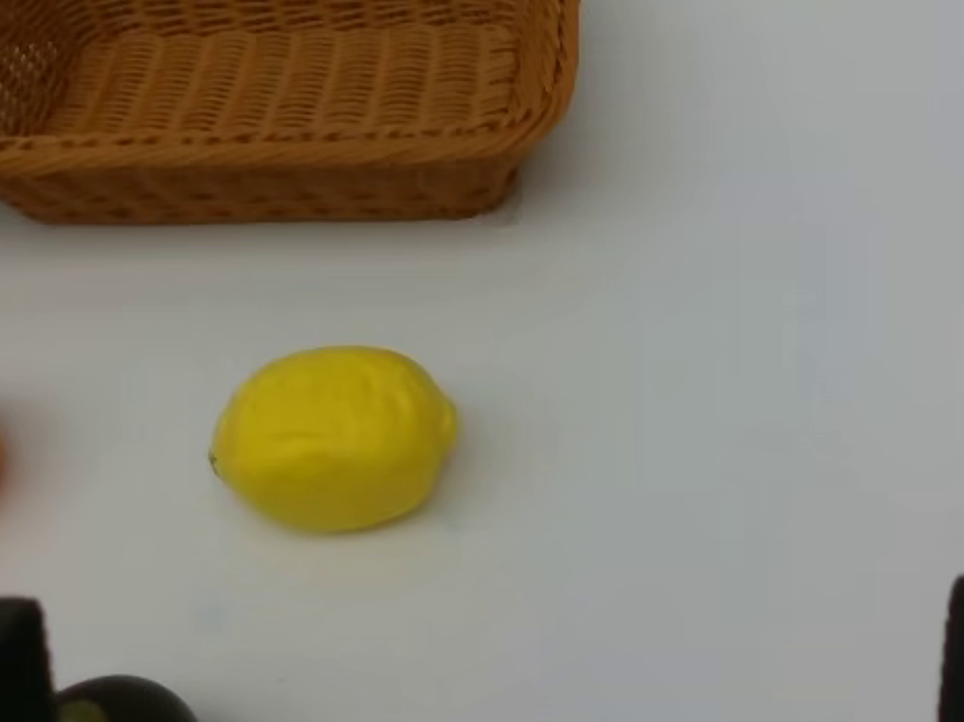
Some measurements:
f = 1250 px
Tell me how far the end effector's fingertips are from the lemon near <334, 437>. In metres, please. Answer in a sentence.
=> The Euclidean distance from the gripper fingertips to the lemon near <334, 437> is 0.305 metres.
